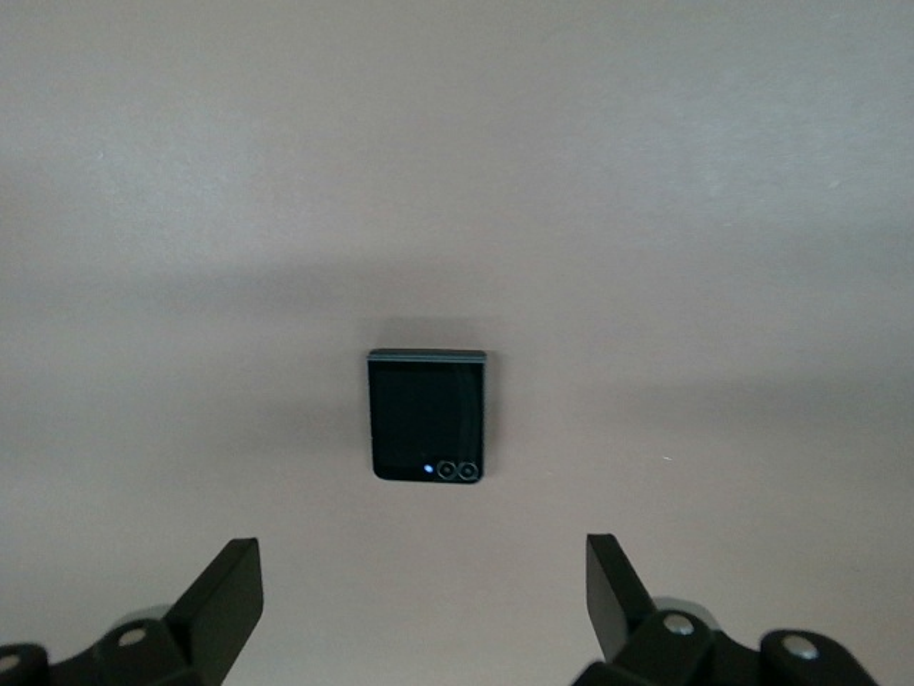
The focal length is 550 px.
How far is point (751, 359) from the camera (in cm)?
32.3
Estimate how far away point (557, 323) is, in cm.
32.9
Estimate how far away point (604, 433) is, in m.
0.342
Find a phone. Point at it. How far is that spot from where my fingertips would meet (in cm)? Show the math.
Where the fingertips would meet: pixel (424, 546), depth ~ 16.4 cm
Phone: pixel (427, 415), depth ~ 33.5 cm
Ahead = object depth - fingertip depth = 33.5 - 16.4 = 17.1 cm
Right of the fingertips ~ -0.9 cm
Down from the fingertips ~ -1.8 cm
Distance = sqrt(ahead**2 + right**2 + down**2) = sqrt(17.1**2 + (-0.9)**2 + (-1.8)**2) = 17.2 cm
